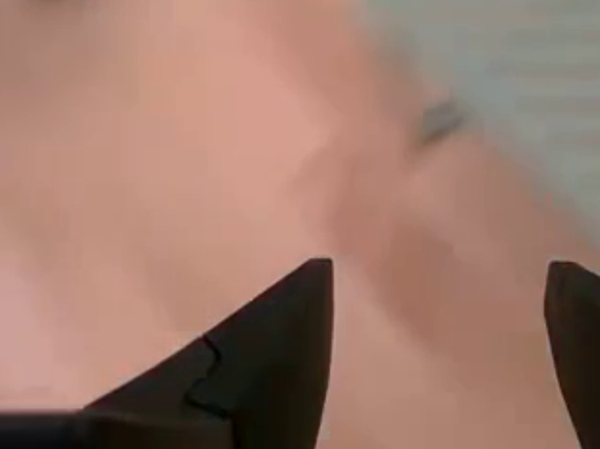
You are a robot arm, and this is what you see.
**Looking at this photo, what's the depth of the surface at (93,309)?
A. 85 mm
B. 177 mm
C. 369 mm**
C.

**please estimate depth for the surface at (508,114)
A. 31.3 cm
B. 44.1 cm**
A.

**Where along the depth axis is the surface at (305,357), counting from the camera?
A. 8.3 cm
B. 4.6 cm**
A.

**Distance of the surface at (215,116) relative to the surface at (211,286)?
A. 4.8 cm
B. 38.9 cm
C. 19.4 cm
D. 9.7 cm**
D.

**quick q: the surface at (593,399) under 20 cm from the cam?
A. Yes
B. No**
A.

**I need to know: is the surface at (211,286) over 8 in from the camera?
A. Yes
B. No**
A.

